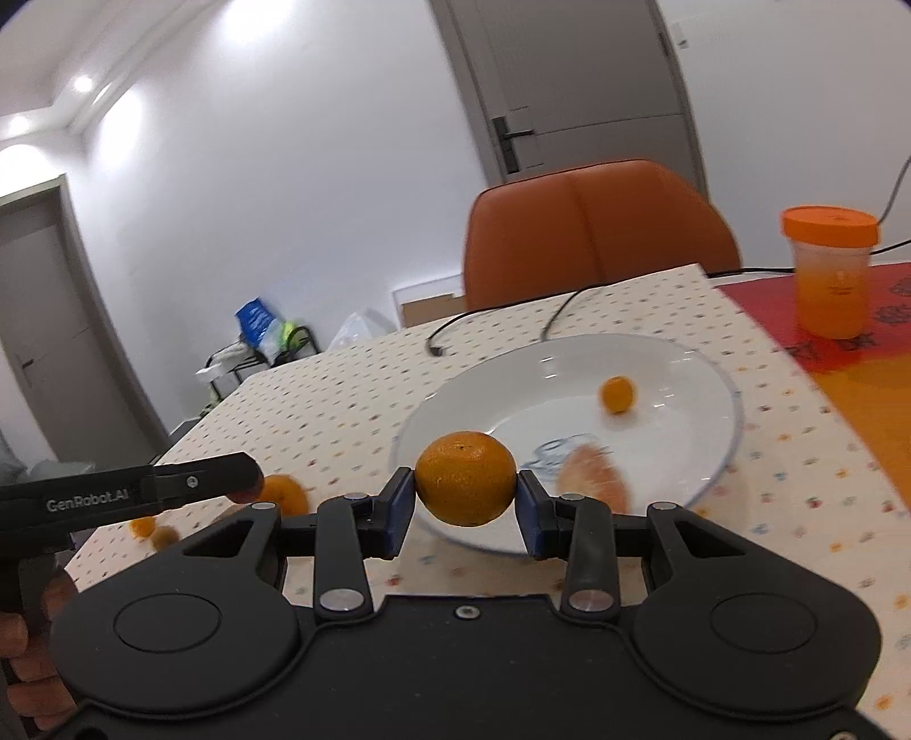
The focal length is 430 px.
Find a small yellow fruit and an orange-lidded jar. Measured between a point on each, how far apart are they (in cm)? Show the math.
Small yellow fruit: pixel (618, 391), depth ≈ 27.1 cm
Orange-lidded jar: pixel (820, 266), depth ≈ 25.9 cm
Difference in the image plane ≈ 22.5 cm
Depth difference = 27.1 - 25.9 = 1.2 cm
Straight-line distance = sqrt(difference in the image plane^2 + depth difference^2) = sqrt(22.5^2 + 1.2^2) = 22.5 cm
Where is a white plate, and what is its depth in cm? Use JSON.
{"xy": [533, 397], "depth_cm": 31.8}
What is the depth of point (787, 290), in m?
0.381
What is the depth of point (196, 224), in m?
1.816
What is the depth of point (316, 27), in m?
1.305
